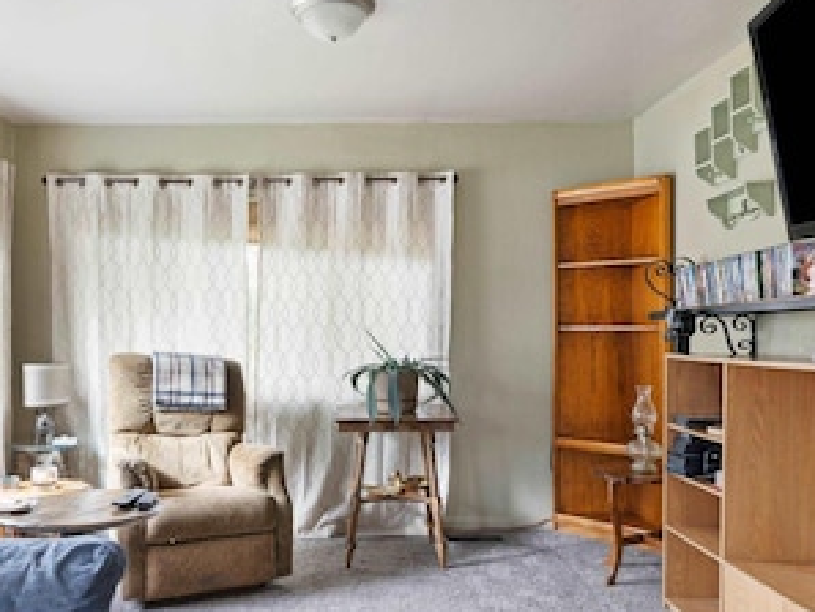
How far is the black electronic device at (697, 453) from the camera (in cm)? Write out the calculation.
Edges: (667, 455), (721, 455)
True size ~ 21.4 cm
Apparent size = 721 - 667 = 54 px
Focal length ~ 780 px
Depth = focal length * true size / apparent size = 780 * 21.4 / 54 = 309.1 cm
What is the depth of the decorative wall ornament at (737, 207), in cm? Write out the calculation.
Edges: (709, 213), (775, 194)
True size ~ 29.2 cm
Apparent size = sqrt((775 - 709)**2 + (213 - 194)**2) = 69 px
Depth = focal length * true size / apparent size = 780 * 29.2 / 69 = 330.1 cm
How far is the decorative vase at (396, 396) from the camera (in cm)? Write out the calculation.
Edges: (365, 393), (419, 393)
True size ~ 27.7 cm
Apparent size = 419 - 365 = 54 px
Depth = focal length * true size / apparent size = 780 * 27.7 / 54 = 400.1 cm
